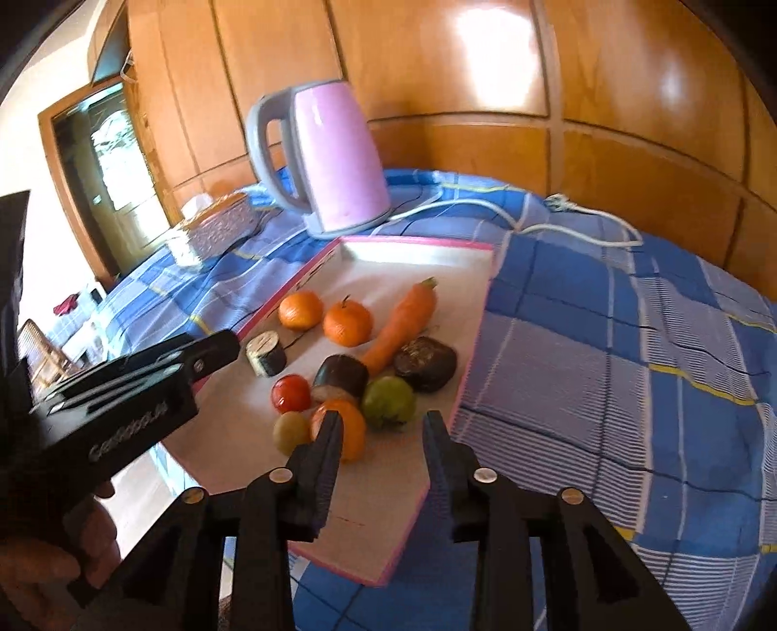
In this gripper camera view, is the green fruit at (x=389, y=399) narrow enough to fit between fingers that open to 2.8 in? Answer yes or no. yes
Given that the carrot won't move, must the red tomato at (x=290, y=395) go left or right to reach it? right
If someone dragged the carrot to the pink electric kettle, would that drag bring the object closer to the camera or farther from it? farther
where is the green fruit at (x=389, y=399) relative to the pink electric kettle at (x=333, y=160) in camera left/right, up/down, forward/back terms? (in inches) 2.7 to the right, 10.7 down and 6.9 back
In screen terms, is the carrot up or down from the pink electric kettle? down
